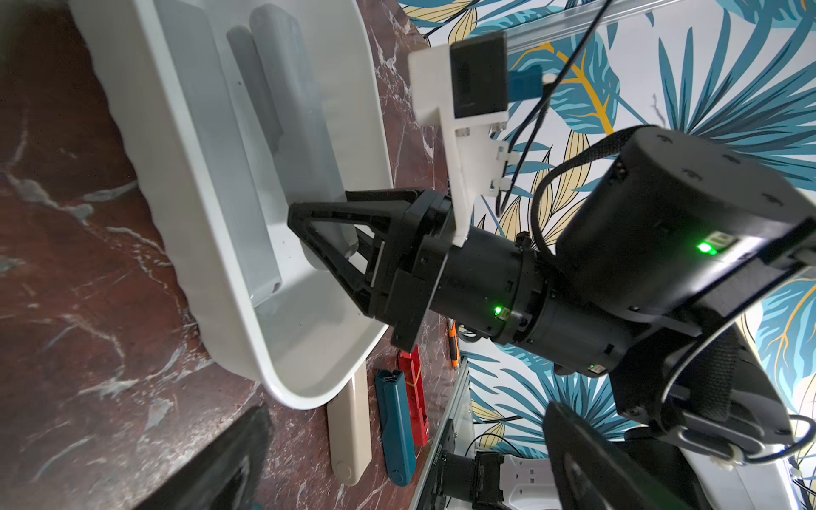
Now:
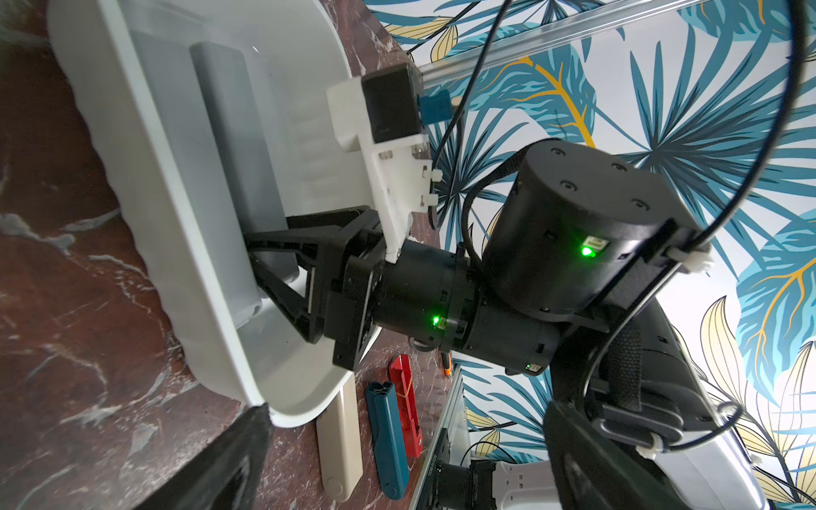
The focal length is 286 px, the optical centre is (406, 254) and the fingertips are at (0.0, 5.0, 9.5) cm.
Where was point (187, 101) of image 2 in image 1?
[207, 70]
